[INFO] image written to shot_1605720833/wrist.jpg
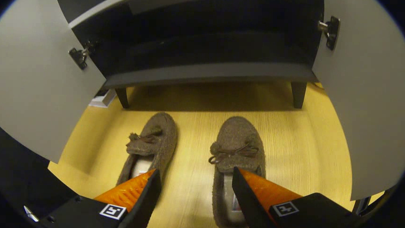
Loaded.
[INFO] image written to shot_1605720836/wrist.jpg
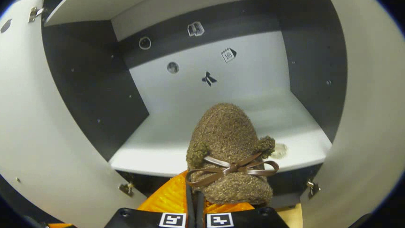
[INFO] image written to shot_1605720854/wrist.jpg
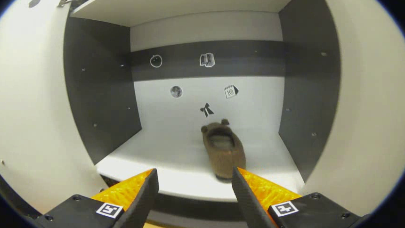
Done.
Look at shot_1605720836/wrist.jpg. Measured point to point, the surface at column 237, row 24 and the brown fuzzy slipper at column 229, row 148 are 0.380 metres apart.
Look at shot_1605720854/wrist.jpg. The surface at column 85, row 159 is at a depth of 0.266 metres.
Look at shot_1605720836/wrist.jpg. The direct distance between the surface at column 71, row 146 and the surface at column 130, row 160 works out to 0.147 metres.
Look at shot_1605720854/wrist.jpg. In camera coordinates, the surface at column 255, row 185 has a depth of 0.107 metres.
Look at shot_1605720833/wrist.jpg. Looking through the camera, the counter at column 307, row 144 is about 0.263 metres away.
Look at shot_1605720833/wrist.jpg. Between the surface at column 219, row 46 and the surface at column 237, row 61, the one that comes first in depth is the surface at column 237, row 61.
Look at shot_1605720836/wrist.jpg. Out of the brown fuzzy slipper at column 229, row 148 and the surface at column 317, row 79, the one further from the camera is the surface at column 317, row 79.
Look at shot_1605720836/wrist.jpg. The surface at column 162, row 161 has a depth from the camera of 0.290 metres.
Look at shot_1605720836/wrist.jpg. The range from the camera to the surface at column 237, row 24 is 0.336 metres.
